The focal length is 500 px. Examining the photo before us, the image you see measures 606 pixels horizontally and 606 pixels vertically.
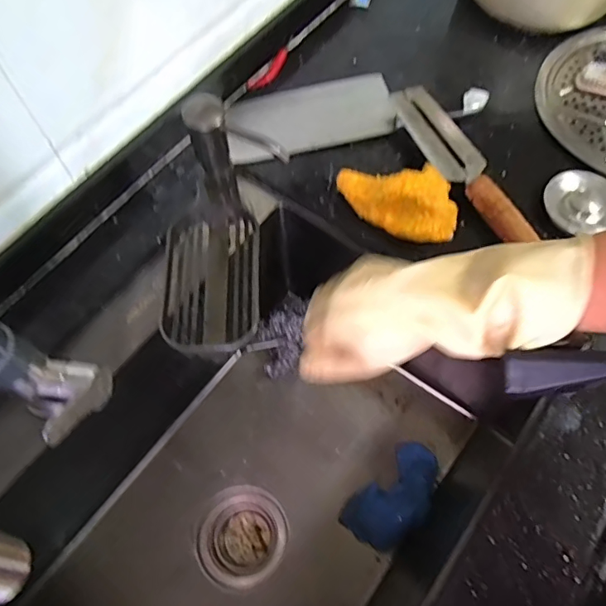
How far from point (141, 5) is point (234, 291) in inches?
11.34

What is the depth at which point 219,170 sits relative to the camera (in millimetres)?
504

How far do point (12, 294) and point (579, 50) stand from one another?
0.752 m

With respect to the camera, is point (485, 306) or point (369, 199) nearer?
point (485, 306)

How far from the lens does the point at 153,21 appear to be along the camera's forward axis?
50.3 cm

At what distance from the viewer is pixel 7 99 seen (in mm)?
431

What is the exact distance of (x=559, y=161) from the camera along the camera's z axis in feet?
1.927

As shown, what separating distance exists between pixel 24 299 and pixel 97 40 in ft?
0.885

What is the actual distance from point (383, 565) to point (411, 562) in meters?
0.038

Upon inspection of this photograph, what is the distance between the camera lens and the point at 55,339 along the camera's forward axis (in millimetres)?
510

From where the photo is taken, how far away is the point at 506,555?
40.9 cm

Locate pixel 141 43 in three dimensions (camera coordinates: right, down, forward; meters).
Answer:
(-0.160, -0.258, 0.501)

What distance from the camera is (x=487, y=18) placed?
2.292 ft

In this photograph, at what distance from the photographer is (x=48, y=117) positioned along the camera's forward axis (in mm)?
469

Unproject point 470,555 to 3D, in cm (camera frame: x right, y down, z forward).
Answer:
(13.7, 20.6, 41.1)

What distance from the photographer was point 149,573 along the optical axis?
25.65 inches

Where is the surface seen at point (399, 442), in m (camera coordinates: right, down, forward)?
(0.127, 0.184, 0.664)

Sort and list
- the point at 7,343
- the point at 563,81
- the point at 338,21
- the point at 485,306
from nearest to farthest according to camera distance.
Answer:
the point at 485,306
the point at 7,343
the point at 563,81
the point at 338,21

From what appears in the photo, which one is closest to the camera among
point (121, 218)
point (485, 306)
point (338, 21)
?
point (485, 306)

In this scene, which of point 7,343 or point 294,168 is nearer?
point 7,343

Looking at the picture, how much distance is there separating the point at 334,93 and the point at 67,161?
1.097ft

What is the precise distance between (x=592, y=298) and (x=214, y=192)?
36.6 centimetres

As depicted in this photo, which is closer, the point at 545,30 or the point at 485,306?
the point at 485,306
